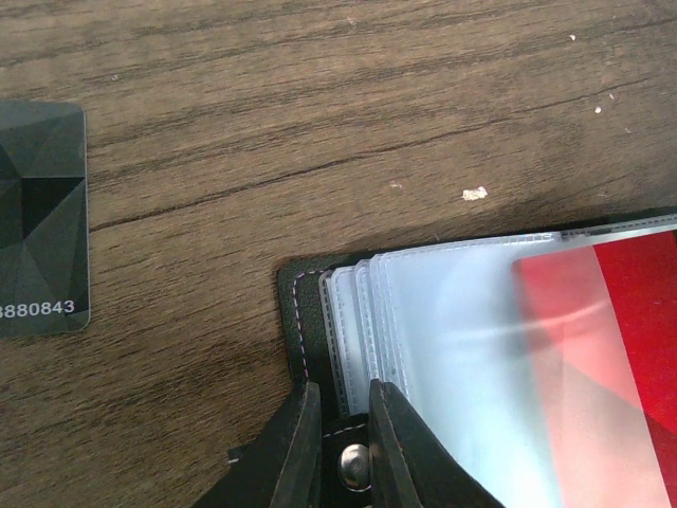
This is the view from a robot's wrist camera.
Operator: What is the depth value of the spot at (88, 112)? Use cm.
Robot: It's 9.9 cm away.
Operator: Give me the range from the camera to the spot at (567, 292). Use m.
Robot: 0.119 m, roughly.
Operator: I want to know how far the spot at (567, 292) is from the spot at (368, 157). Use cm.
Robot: 6.9 cm
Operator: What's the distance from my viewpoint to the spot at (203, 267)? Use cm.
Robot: 10.1 cm, roughly.
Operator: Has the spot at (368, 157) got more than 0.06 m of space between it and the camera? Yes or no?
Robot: Yes.
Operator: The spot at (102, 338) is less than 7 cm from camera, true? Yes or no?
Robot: No.
